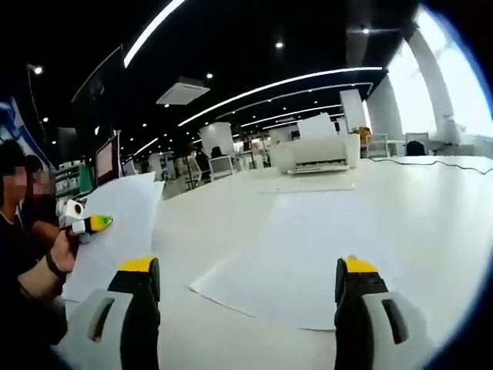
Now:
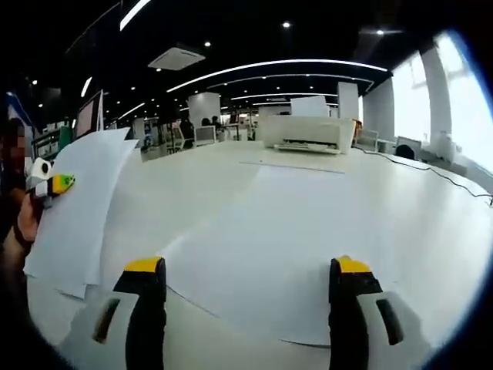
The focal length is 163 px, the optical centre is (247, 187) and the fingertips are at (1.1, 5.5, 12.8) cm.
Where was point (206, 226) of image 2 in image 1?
[238, 253]
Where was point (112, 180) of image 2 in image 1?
[150, 219]
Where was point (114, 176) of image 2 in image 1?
[151, 215]
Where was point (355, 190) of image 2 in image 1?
[363, 203]
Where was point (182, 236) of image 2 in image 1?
[219, 263]
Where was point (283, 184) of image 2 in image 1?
[299, 209]
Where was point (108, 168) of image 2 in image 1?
[143, 208]
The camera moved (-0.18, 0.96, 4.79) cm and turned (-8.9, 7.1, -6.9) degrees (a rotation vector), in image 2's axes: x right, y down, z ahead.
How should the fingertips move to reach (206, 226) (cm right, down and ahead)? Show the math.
Same point in image 1: (238, 253)
Lens distortion: small
Without the rotation = (238, 253) rotated by (8.9, -7.1, 6.9) degrees = (212, 223)
Parallax in x = 212 − 206 = 6 px, too small to triangulate
Estimated depth ≈ 18.2 cm
Right of the camera ≈ -4.8 cm
Down from the camera ≈ 4.5 cm
Offset = (right, down, depth) − fingertips = (-4.8, 4.5, 18.2) − (1.1, 5.5, 12.8) = (-5.9, -1.0, 5.4) cm
Between the fingers? no
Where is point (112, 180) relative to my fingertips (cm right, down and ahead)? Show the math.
Same point in image 1: (150, 219)
Lens distortion: too large to triangulate
Estimated depth ≈ 16.7 cm
Right of the camera ≈ -18.4 cm
Down from the camera ≈ -0.9 cm
Offset = (right, down, depth) − fingertips = (-18.4, -0.9, 16.7) − (1.1, 5.5, 12.8) = (-19.5, -6.4, 3.9) cm
Between the fingers? no
